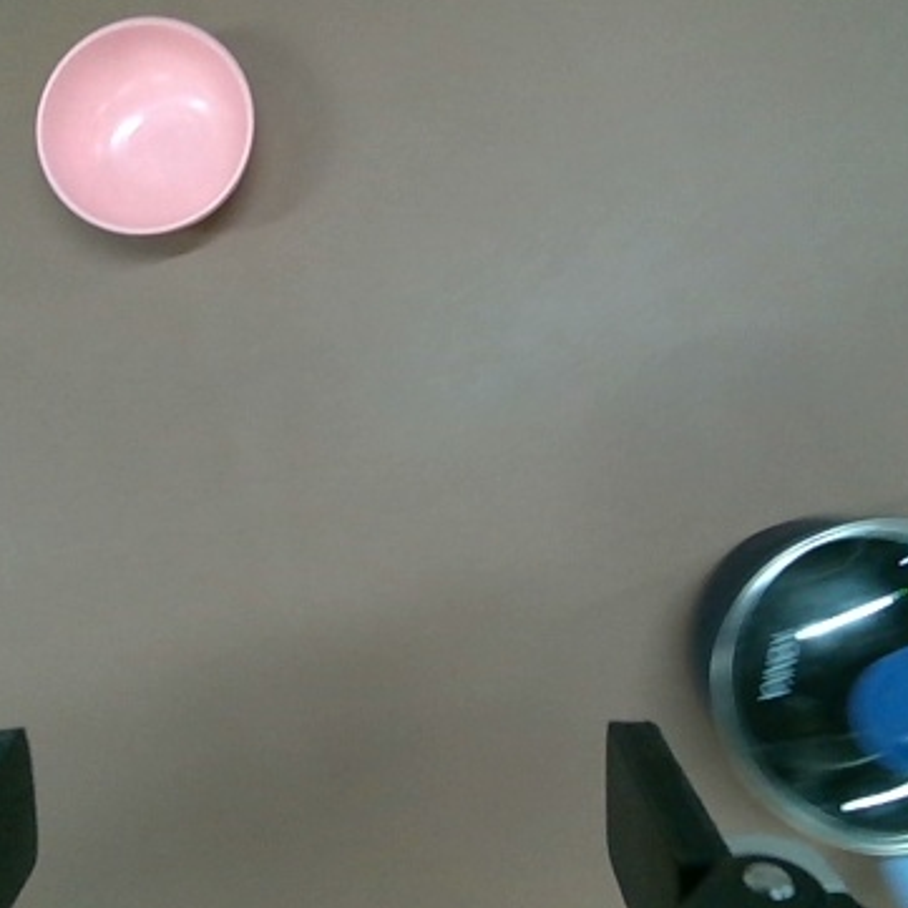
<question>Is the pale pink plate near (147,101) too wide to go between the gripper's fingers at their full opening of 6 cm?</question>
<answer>yes</answer>
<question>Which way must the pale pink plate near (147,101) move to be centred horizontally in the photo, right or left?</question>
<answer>right</answer>
